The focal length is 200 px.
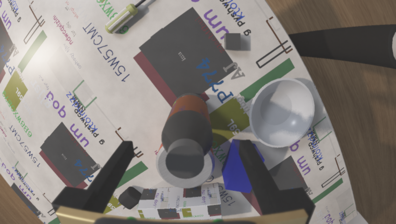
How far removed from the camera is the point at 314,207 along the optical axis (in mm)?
78

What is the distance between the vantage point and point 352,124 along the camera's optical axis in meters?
1.312

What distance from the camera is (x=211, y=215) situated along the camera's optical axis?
0.286 m

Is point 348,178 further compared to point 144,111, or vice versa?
point 348,178

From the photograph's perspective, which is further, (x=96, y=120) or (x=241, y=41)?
(x=96, y=120)

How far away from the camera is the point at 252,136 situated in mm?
307

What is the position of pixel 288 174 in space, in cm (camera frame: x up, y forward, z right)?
(-11.3, 33.0, 16.2)

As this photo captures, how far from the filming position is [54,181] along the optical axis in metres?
0.335

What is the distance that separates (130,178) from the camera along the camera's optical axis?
1.077 ft

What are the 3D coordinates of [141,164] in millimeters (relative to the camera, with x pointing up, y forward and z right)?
(-86, 320, -92)

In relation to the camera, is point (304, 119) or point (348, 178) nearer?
point (304, 119)

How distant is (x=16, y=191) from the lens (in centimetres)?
35.1

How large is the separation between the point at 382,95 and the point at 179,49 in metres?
1.875

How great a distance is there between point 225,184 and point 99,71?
0.813 ft

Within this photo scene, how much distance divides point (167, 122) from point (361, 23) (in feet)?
5.510

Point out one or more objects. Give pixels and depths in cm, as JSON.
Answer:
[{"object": "bowl", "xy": [281, 112], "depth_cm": 29.3}, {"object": "plug", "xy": [129, 198], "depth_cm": 31.2}, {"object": "bottle", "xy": [187, 136], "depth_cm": 16.7}, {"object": "box", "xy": [181, 203], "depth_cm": 29.0}, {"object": "screwdriver", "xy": [122, 17], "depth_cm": 23.9}, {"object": "block", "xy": [236, 170], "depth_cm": 26.5}]

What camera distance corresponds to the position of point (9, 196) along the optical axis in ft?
5.080

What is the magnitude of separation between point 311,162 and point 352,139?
4.878ft
